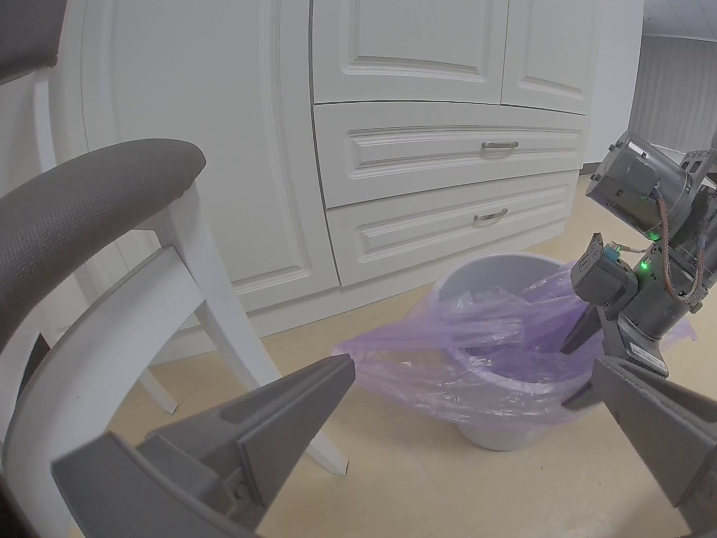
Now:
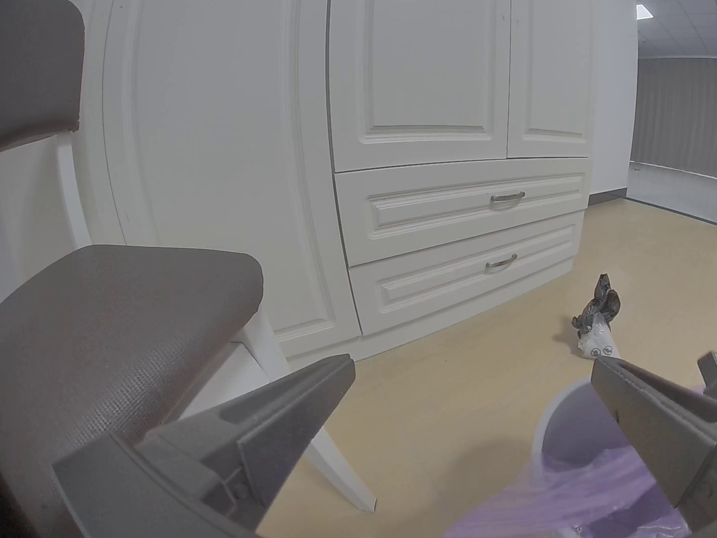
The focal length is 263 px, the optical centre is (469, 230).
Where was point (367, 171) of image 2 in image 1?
[349, 103]
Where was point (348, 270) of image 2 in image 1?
[325, 212]
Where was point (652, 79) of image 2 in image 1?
[654, 57]
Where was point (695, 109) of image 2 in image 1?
[696, 91]
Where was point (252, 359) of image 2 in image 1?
[183, 265]
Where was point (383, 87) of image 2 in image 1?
[371, 17]
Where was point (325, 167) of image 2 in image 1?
[304, 98]
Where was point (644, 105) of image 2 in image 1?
[644, 82]
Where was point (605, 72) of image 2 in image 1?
[607, 40]
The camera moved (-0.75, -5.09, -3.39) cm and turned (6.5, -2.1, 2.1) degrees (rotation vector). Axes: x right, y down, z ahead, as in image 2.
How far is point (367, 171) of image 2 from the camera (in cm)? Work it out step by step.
Match in image 1: (349, 103)
Lens distortion: too large to triangulate
Depth ≈ 45.5 cm
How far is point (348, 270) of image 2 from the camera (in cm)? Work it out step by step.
Match in image 1: (325, 212)
Lens distortion: too large to triangulate
Depth ≈ 49.6 cm
